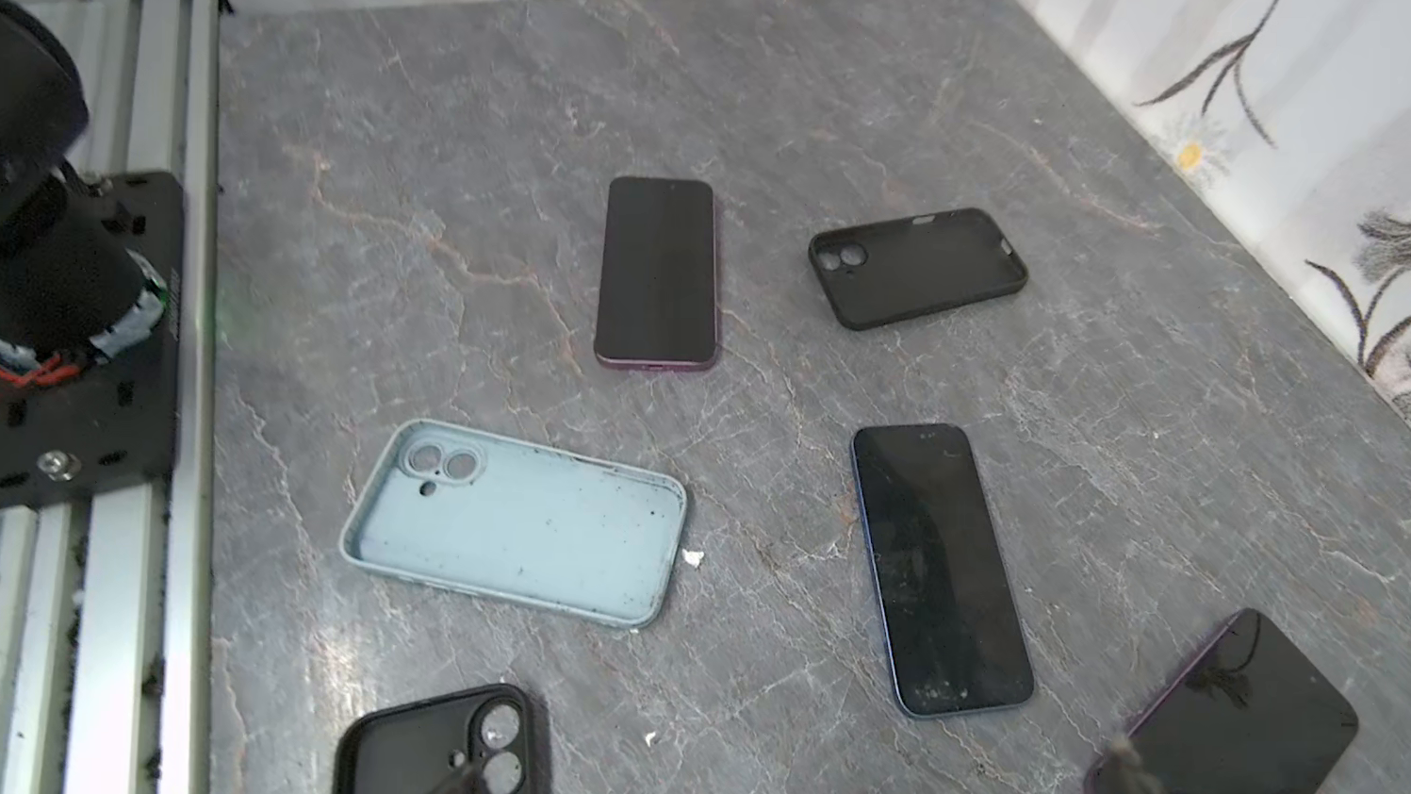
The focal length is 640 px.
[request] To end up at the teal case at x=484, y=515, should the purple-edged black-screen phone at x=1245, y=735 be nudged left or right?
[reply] left
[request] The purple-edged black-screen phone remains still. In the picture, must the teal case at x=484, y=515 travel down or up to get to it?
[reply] down
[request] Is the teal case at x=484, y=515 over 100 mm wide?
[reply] no
